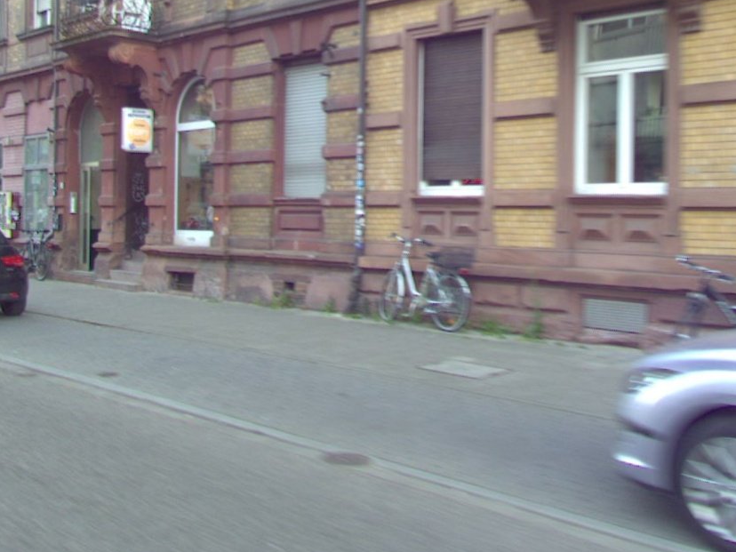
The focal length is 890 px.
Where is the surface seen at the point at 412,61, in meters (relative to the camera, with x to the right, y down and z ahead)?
(0.62, -2.84, 11.87)

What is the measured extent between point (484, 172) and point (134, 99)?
8.98m

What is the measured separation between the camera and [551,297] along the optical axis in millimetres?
10284

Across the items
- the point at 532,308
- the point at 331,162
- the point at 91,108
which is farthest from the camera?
the point at 91,108

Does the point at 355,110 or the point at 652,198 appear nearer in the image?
the point at 652,198

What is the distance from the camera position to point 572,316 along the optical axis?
10.2 metres

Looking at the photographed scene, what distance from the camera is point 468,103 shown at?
450 inches

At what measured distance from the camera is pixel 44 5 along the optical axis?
20.0 metres

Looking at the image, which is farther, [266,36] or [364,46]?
[266,36]

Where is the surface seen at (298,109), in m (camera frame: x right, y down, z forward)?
(-1.11, -2.58, 14.01)

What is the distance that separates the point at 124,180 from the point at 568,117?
10.2m

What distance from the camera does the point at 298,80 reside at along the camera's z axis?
45.9ft

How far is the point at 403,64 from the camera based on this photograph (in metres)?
12.0

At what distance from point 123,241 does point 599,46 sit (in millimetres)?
10583

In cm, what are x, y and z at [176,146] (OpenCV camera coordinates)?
(-348, -232, 1623)

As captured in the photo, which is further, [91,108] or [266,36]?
[91,108]

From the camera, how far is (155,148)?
16.3 meters

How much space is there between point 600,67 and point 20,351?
285 inches

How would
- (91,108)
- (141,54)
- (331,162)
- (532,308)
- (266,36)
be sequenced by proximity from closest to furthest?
(532,308) < (331,162) < (266,36) < (141,54) < (91,108)

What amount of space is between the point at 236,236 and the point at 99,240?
5897mm

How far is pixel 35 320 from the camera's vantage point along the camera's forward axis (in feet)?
43.2

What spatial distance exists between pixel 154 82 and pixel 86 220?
4.51 m

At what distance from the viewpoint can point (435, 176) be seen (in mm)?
11865
